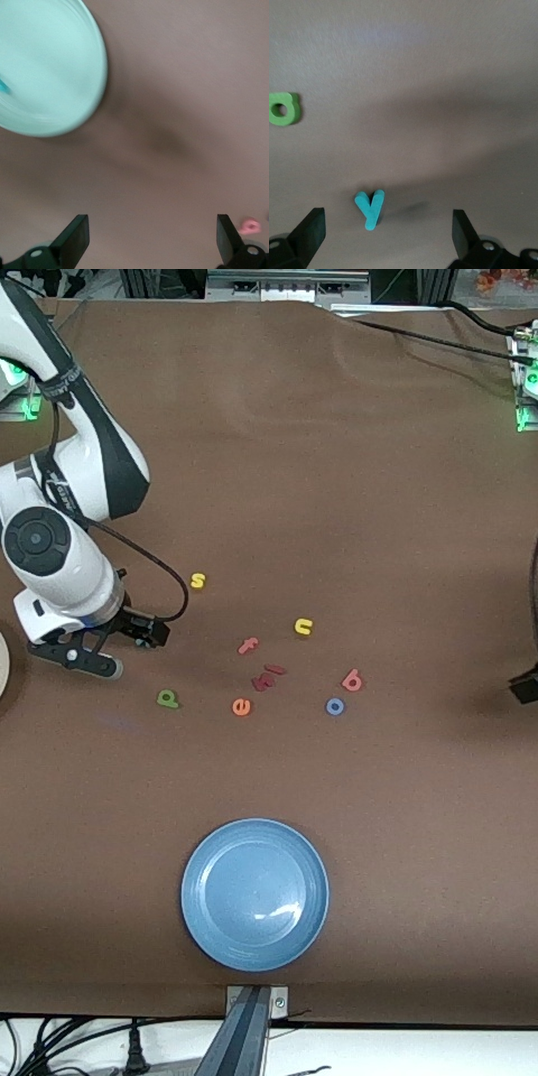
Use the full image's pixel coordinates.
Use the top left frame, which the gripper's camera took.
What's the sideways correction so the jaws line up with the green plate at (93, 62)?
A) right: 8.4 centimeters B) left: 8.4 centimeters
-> B
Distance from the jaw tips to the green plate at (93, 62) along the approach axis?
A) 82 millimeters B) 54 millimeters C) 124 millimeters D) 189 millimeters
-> C
